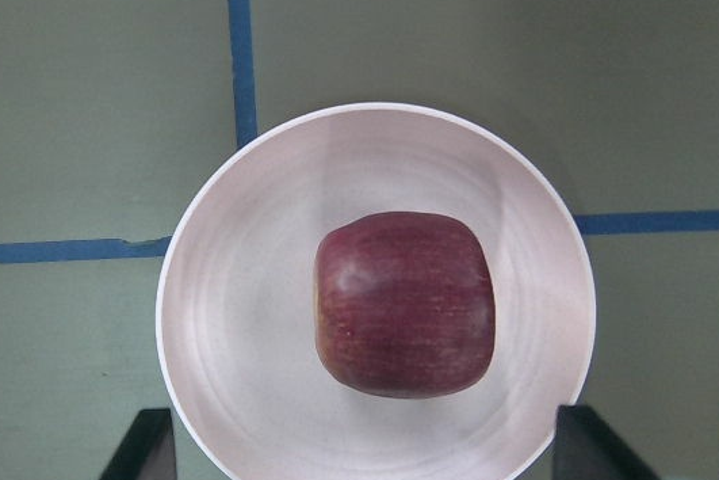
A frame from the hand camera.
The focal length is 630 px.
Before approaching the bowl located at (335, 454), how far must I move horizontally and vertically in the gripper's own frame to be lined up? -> Left 0.6 cm, then down 8.5 cm
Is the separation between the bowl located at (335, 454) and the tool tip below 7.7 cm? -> No
